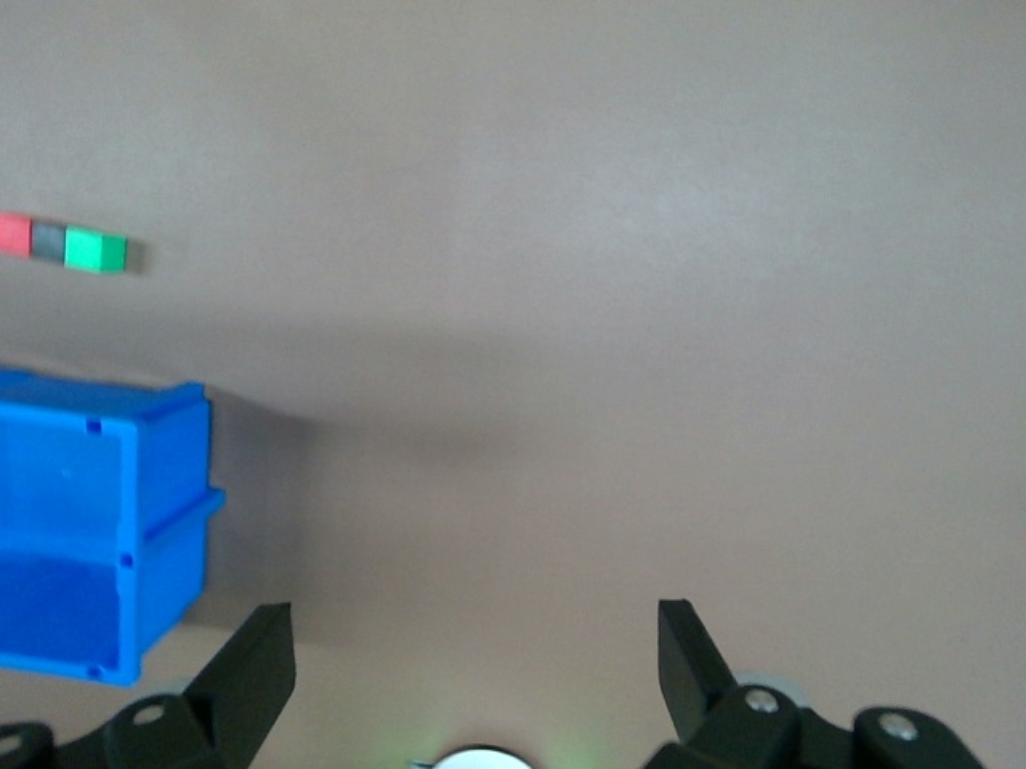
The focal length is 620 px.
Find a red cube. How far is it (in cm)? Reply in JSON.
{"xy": [16, 228], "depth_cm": 58.8}
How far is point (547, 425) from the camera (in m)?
0.630
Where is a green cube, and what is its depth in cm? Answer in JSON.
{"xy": [93, 252], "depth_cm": 58.7}
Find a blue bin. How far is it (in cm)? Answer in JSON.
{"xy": [108, 500], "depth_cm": 67.7}
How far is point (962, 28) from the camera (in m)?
0.532
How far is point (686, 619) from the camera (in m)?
0.135
